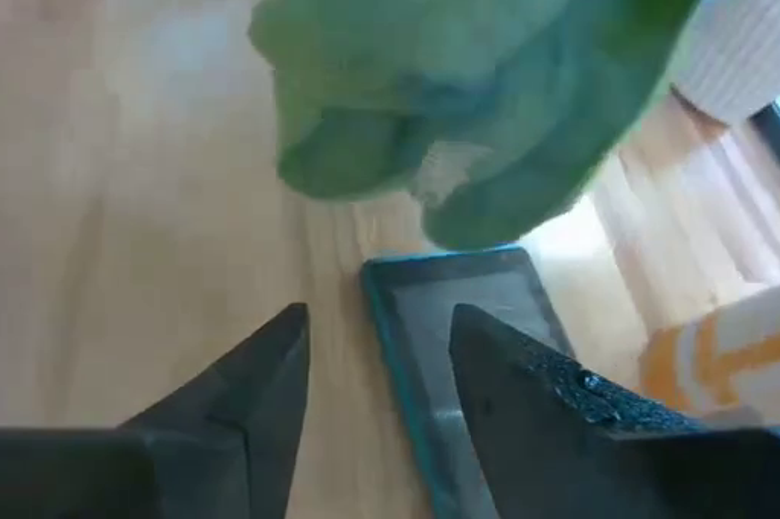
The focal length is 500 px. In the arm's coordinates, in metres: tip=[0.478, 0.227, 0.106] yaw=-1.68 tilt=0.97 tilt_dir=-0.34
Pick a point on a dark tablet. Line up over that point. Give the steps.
Dark tablet: pixel (415, 286)
Going straight down, the gripper lands at: (289, 435)
Gap right in the image ≈ 0.058 m
Gap up in the image ≈ 0.075 m
Image right, in the arm's axes = (cos(yaw), sin(yaw)) = (cos(-1.68), sin(-1.68)) = (-0.109, -0.994)
Image up, in the arm's axes = (-sin(yaw), cos(yaw)) = (0.994, -0.109)
Move = gap right × image right + gap up × image up = 0.058 × (-0.109, -0.994) + 0.075 × (0.994, -0.109) = (0.068, -0.066) m
New position = tip + move = (0.478, 0.227) + (0.068, -0.066) = (0.546, 0.161) m
Distance to move = √(0.068² + (-0.066)²) = 0.095 m
Lined up already (within 0.02 m)? 0.095 ≥ 0.02, so no
